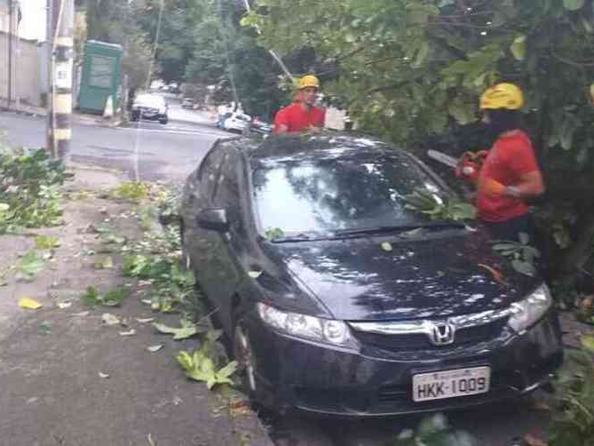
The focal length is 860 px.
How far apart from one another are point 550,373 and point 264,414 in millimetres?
1615

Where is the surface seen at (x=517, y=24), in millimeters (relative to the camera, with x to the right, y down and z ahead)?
(1440, -1298, 5609)

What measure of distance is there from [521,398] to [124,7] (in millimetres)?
36962

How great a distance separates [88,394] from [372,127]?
436cm

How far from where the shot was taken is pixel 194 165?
65.2 ft

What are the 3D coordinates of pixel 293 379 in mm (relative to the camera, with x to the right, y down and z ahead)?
(-18, 799, 4400)

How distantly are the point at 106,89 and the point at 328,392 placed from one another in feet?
96.4

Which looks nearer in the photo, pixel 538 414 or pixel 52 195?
pixel 538 414

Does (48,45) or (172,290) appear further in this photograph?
(48,45)

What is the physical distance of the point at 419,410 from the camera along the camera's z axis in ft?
14.2

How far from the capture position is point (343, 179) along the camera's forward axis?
5936 mm

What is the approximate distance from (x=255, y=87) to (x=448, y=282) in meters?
19.9

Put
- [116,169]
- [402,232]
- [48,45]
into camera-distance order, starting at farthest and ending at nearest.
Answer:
[116,169] > [48,45] > [402,232]

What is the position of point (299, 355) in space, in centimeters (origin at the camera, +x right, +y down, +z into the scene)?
(1, 67, 438)

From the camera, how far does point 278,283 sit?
4.79 m

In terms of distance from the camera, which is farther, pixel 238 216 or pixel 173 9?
pixel 173 9

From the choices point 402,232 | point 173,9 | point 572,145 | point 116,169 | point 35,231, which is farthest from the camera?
point 173,9

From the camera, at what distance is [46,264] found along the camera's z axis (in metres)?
8.21

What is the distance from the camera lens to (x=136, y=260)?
7.98 m

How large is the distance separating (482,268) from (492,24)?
170 centimetres

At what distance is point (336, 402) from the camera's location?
171 inches

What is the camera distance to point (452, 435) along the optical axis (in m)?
3.91

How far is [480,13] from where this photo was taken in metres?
5.90
